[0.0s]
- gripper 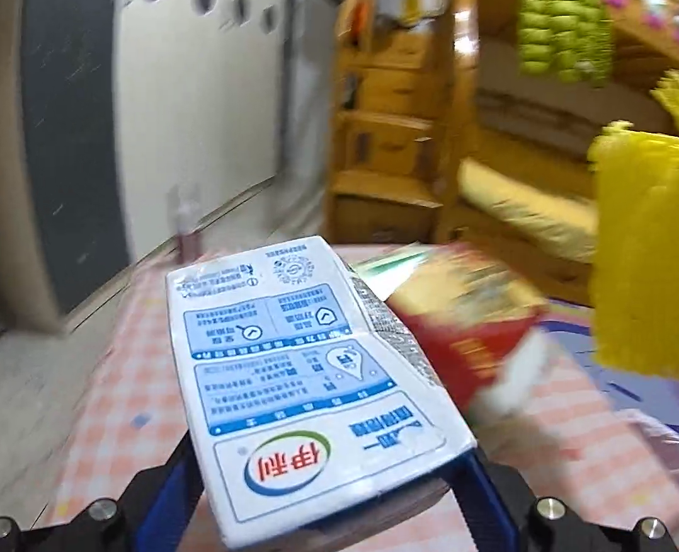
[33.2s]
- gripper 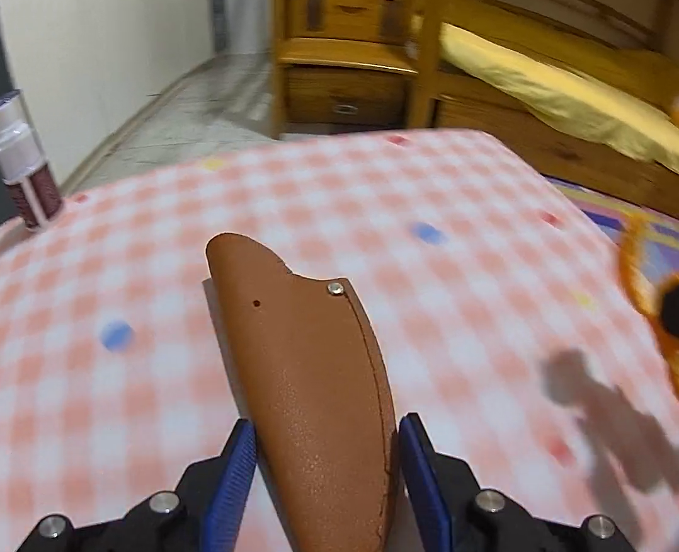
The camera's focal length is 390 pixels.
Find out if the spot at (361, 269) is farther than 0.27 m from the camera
No.
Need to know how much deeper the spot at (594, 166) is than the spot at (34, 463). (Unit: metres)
1.04
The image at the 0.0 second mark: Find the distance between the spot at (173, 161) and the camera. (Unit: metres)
1.42
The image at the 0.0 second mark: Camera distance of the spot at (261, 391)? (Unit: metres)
0.09
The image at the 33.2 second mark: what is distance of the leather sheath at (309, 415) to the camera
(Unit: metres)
0.11
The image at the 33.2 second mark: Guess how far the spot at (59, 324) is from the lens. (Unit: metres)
0.15
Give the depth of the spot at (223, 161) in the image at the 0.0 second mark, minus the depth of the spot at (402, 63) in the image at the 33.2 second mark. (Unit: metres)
0.74
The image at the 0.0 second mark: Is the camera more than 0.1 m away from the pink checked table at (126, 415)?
Yes.
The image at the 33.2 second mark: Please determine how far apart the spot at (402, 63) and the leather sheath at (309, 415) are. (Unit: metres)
1.25
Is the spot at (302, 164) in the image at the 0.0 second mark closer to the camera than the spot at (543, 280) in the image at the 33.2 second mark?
No.
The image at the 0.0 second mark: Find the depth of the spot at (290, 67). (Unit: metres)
2.44
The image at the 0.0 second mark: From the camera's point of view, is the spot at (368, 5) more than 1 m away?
Yes.
